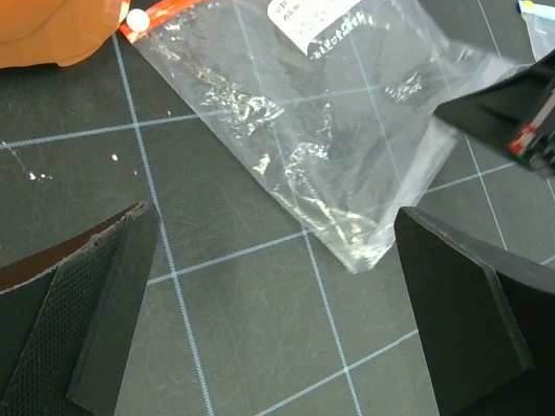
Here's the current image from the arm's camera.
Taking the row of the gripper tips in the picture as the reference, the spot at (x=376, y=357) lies below it.
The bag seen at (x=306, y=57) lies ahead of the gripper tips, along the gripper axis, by 0.23 metres.
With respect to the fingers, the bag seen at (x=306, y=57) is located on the right.
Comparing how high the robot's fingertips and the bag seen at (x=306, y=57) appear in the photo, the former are lower.
